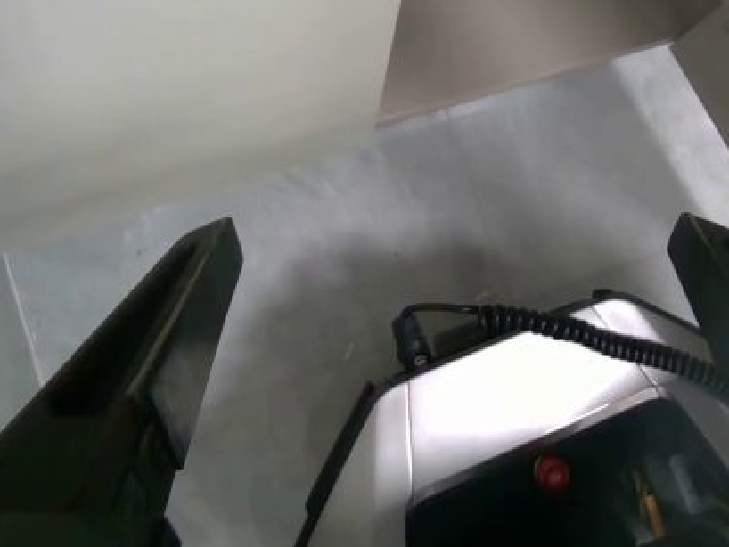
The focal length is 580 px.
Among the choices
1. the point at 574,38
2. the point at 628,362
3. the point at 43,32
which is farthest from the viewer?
the point at 574,38

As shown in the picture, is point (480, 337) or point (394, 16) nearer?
point (394, 16)

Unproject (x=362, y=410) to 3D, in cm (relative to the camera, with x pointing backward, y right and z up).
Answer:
(-48.1, -0.1, -11.3)

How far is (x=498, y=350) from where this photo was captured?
47.2 centimetres

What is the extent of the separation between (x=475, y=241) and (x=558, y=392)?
0.954 feet

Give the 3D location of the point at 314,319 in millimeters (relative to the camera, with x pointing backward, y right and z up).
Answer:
(-712, -60, -56)

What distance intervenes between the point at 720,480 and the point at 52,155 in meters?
0.57

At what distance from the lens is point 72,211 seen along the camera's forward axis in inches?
20.16

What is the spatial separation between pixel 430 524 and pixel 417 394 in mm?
107

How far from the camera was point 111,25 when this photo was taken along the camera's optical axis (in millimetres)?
272

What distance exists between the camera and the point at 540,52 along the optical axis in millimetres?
612

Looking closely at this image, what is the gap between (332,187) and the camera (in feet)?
2.37

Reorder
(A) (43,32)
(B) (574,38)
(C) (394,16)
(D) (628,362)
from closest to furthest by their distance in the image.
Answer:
(A) (43,32) → (C) (394,16) → (D) (628,362) → (B) (574,38)

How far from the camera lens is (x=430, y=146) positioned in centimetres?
73.5

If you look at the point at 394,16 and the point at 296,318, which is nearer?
the point at 394,16

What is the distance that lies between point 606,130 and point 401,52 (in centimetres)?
32.5

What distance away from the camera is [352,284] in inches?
28.26

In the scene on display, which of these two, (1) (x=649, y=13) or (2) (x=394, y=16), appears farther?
(1) (x=649, y=13)

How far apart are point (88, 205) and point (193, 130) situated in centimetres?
15.0

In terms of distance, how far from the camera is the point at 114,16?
26.8cm

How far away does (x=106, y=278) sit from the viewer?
69.7 centimetres

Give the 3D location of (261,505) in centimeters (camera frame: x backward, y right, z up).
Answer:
(-69.3, -12.0, -27.1)

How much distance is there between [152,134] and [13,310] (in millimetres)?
388
